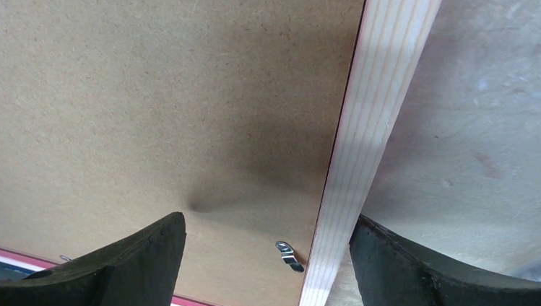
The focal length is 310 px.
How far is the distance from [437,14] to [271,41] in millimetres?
47

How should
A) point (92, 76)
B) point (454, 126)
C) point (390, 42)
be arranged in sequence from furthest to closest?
point (92, 76), point (454, 126), point (390, 42)

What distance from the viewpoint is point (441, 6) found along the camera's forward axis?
0.083 metres

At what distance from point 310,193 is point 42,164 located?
0.505 feet

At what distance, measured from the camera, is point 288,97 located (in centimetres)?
11.1

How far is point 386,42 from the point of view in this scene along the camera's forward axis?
3.34 inches

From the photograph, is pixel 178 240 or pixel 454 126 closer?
pixel 454 126

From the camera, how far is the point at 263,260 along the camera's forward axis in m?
0.185

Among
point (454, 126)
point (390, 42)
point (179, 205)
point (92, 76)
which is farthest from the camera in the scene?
point (179, 205)

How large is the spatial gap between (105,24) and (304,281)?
15.7 centimetres

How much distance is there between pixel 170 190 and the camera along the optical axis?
0.163 metres

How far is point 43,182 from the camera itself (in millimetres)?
191

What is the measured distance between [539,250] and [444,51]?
0.357 ft

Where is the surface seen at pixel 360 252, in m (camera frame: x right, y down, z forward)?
(0.036, 0.040, 0.125)

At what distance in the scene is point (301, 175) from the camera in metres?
0.133

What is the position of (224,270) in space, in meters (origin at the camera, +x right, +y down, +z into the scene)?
(-0.030, 0.079, 0.206)

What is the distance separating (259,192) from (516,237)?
114 millimetres

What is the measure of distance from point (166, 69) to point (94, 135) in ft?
0.201

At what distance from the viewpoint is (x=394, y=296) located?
9.2cm

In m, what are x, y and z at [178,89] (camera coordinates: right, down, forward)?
(-0.035, -0.024, 0.120)

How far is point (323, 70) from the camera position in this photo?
101 millimetres

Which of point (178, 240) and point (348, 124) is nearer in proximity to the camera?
point (348, 124)

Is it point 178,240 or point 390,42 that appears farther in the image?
point 178,240
